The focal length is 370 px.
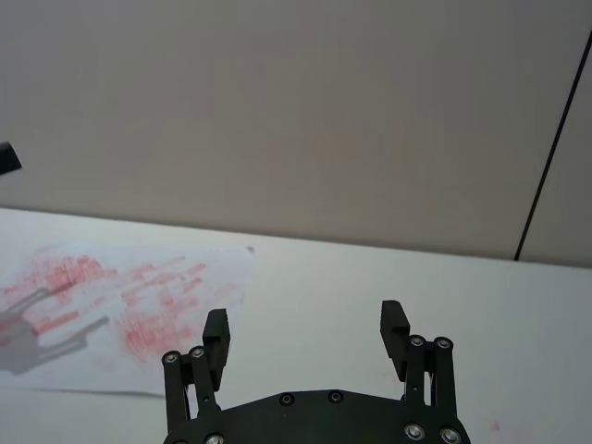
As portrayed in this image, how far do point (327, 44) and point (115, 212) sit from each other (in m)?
0.37

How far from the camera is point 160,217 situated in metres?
0.51

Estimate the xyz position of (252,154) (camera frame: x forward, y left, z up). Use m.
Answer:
(0.429, 0.051, 0.079)

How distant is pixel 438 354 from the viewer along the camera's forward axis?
143 mm

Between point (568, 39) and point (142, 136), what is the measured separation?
445 millimetres

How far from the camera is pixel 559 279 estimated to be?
386 millimetres

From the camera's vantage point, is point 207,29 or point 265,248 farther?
point 265,248

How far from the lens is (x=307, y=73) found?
36.6 centimetres

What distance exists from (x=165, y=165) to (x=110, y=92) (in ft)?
0.34

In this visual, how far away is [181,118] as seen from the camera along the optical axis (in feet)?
1.40

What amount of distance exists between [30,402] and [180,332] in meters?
0.13

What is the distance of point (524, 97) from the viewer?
0.33m

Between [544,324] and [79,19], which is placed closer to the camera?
[544,324]

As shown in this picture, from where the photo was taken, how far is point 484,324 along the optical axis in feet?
1.15

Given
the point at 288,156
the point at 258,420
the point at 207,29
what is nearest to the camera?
the point at 258,420

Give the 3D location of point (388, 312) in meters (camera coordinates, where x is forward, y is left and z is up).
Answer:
(0.166, -0.043, -0.041)

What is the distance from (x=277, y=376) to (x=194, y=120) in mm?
293

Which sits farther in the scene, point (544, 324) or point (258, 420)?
point (544, 324)

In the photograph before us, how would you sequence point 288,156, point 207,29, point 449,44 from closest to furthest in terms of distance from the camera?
point 449,44 → point 207,29 → point 288,156

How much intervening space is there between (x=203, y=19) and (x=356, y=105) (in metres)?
0.18

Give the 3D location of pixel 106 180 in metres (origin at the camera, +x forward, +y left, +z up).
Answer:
(0.497, 0.259, 0.057)

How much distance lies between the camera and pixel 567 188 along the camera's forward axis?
35.9 centimetres

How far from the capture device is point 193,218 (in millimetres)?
499
